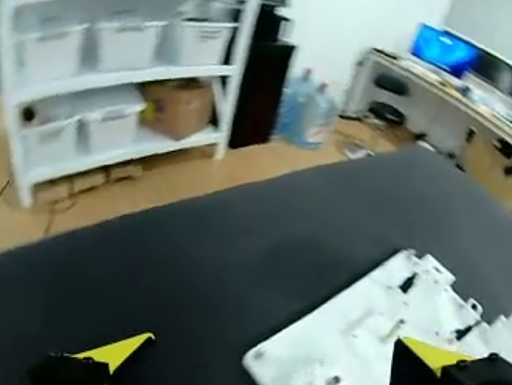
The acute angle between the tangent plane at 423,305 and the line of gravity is 89°.
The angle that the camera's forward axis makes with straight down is 55°.
